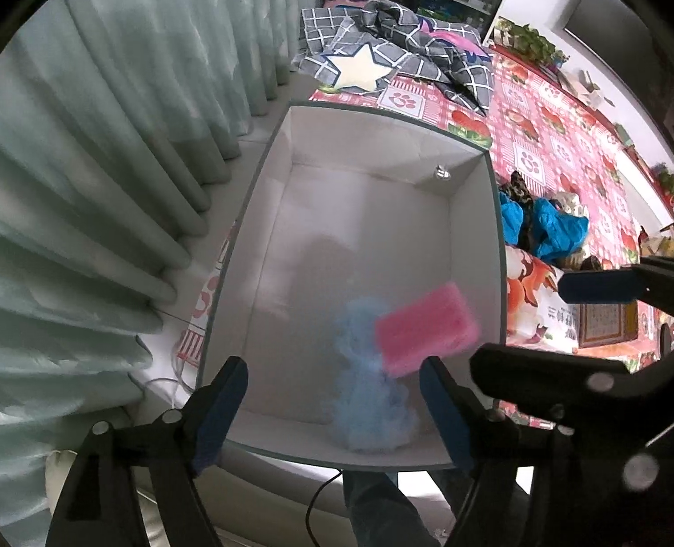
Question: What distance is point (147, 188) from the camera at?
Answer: 0.537 m

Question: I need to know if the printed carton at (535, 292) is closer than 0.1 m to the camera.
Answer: no

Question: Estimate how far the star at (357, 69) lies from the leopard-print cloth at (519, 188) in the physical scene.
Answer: 0.309 m

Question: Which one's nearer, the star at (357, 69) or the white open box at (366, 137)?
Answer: the white open box

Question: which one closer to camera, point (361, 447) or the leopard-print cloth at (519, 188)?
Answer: point (361, 447)

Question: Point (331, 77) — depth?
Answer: 0.356 m

